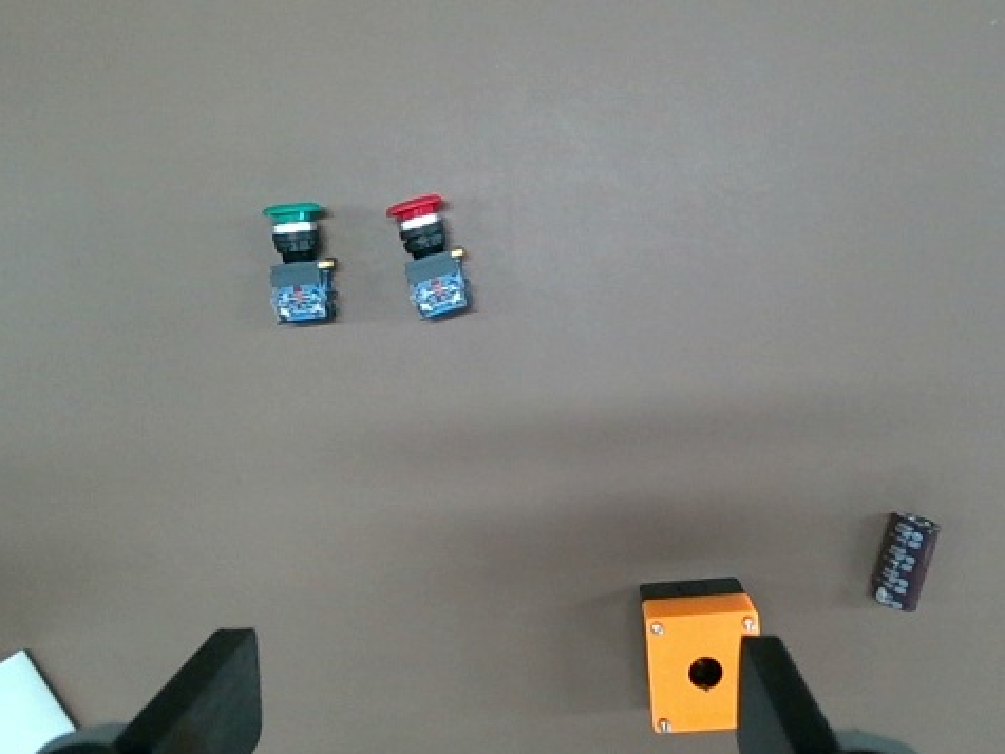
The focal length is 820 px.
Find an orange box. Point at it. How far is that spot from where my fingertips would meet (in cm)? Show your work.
Where the fingertips would meet: at (506, 655), depth ≈ 16.4 cm
Orange box: at (697, 619), depth ≈ 52.4 cm
Forward = object depth - fingertip depth = 52.4 - 16.4 = 36.0 cm
Right of the fingertips ≈ 9.9 cm
Down from the fingertips ≈ 10.8 cm
Distance = sqrt(forward^2 + right^2 + down^2) = sqrt(36.0^2 + 9.9^2 + 10.8^2) = 38.9 cm
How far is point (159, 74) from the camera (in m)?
0.55
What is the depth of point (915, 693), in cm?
58.6
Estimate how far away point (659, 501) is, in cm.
57.6
